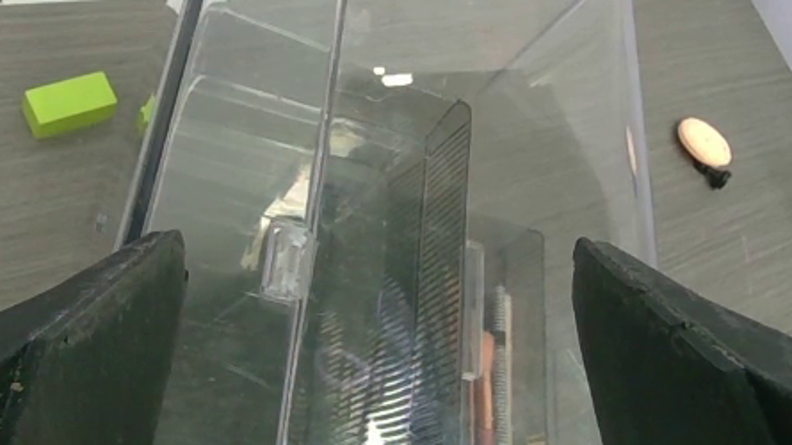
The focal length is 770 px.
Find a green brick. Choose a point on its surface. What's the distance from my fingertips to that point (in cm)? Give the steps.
Where the fingertips would meet: at (374, 248), depth ~ 14.9 cm
Green brick: at (70, 104), depth ~ 47.9 cm
Forward = object depth - fingertip depth = 47.9 - 14.9 = 33.0 cm
Right of the fingertips ~ -19.5 cm
Down from the fingertips ~ -5.0 cm
Total distance = sqrt(forward**2 + right**2 + down**2) = sqrt(33.0**2 + (-19.5)**2 + (-5.0)**2) = 38.7 cm
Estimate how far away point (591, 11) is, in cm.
31.5
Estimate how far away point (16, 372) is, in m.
0.084
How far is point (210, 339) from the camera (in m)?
0.160
